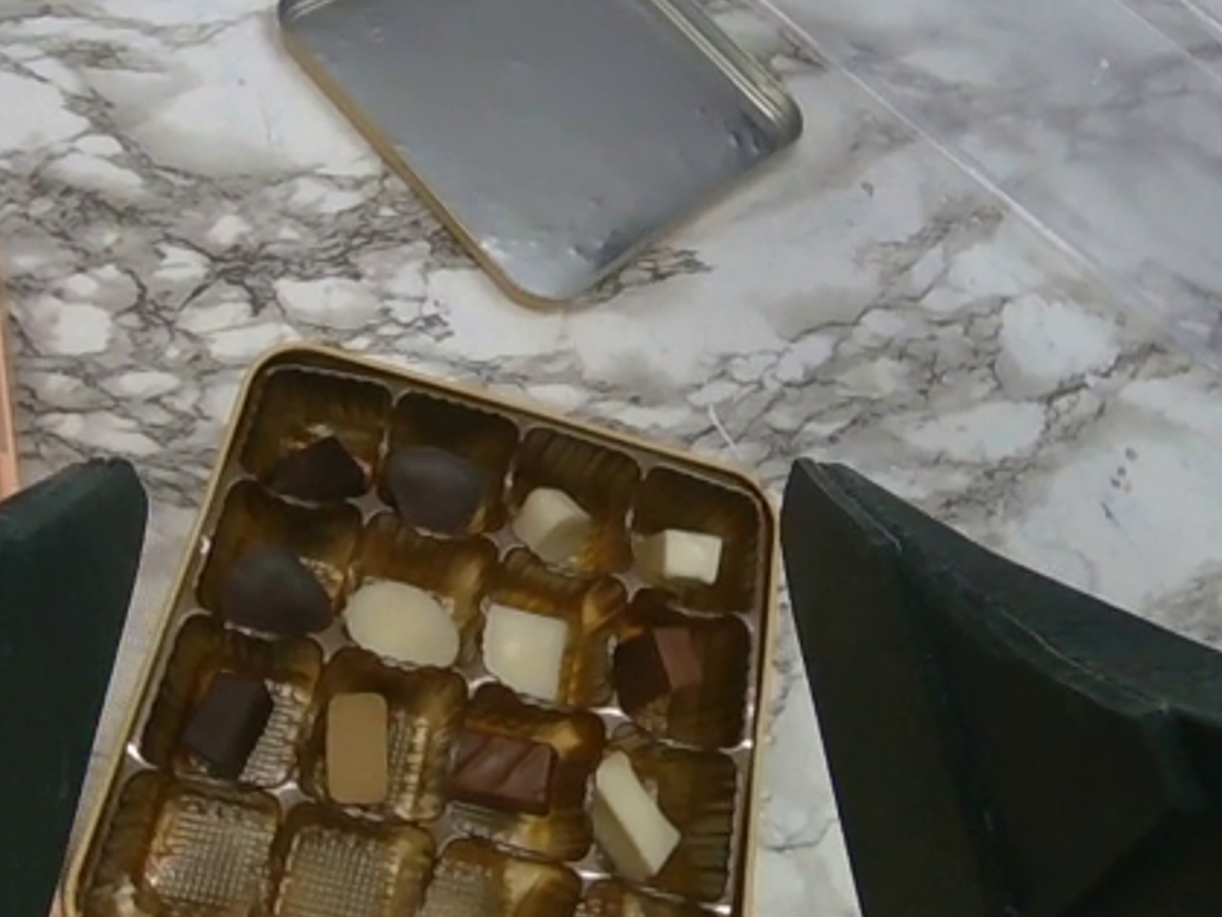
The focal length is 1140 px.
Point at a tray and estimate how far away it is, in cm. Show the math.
Position in the image: (420, 912)
Edges: (156, 648), (754, 773)
Size in the image = sqrt((754 - 156)^2 + (773 - 648)^2) = 611 px
True size ≈ 17.8 cm
Distance from the camera = focal length * true size / size in the image = 1140 * 17.8 / 611 = 33.2 cm
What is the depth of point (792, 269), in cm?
50.5
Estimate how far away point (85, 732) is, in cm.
12.8
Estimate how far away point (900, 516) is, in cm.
11.8
